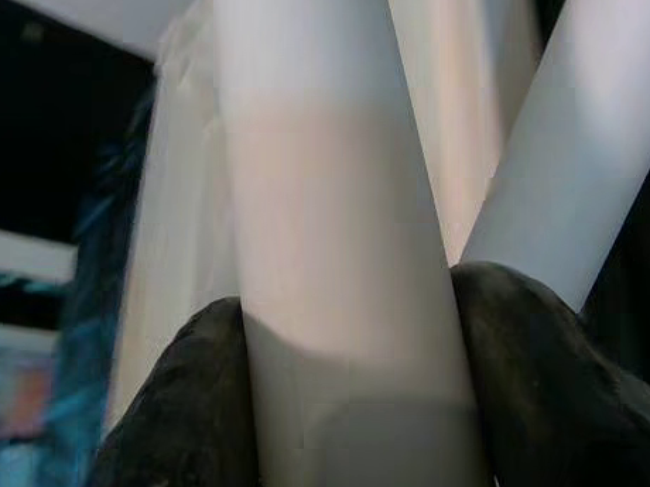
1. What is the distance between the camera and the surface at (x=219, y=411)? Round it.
Roughly 7 centimetres
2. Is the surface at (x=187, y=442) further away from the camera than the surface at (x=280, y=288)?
Nope
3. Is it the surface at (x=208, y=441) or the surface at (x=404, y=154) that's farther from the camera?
The surface at (x=404, y=154)
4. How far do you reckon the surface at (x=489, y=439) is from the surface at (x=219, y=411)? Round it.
Roughly 4 centimetres
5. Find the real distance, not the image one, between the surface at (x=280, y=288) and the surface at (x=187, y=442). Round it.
Roughly 3 centimetres
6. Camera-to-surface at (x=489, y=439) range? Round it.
Roughly 8 centimetres
